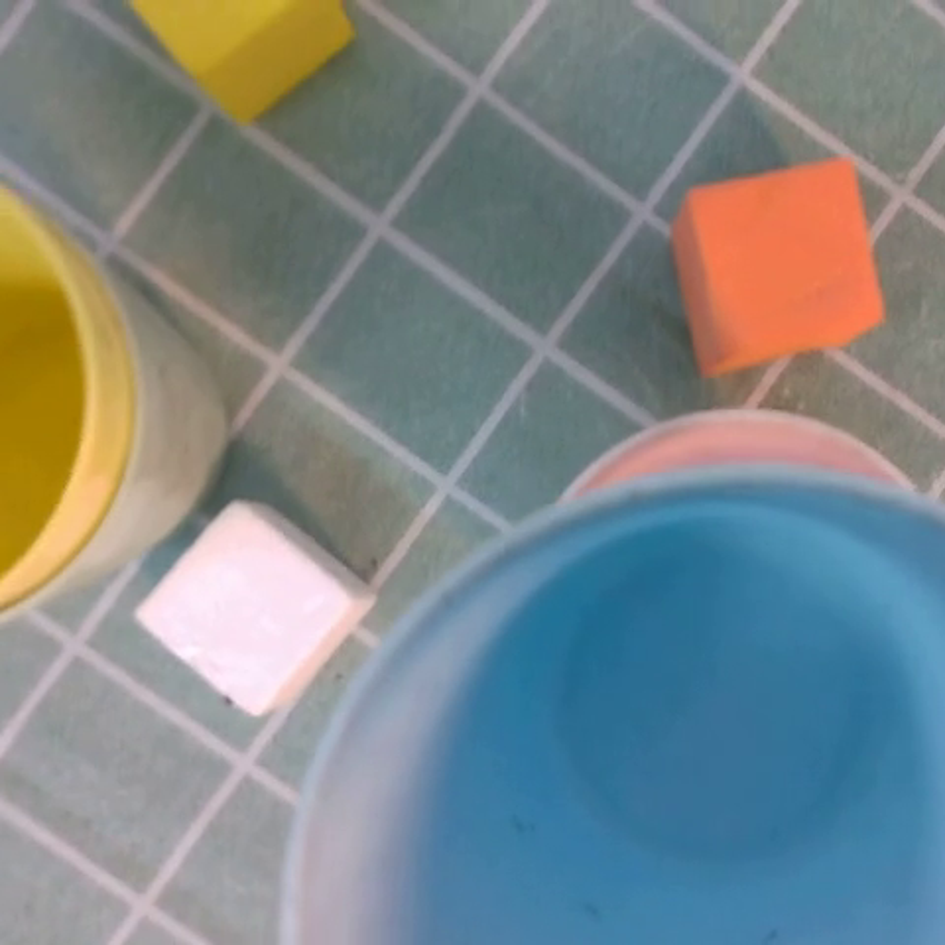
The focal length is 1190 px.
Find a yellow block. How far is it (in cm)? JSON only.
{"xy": [247, 50], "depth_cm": 24.5}
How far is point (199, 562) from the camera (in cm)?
24.5
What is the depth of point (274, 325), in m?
0.27
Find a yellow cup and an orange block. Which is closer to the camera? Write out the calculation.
Yellow cup: at (111, 412), depth: about 18.1 cm
Orange block: at (772, 247), depth: about 24.5 cm
Compare the depths: 18.1 < 24.5
Closer to the camera: yellow cup
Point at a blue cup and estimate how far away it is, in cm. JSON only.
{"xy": [711, 709], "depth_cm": 17.1}
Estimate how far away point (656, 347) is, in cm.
27.8
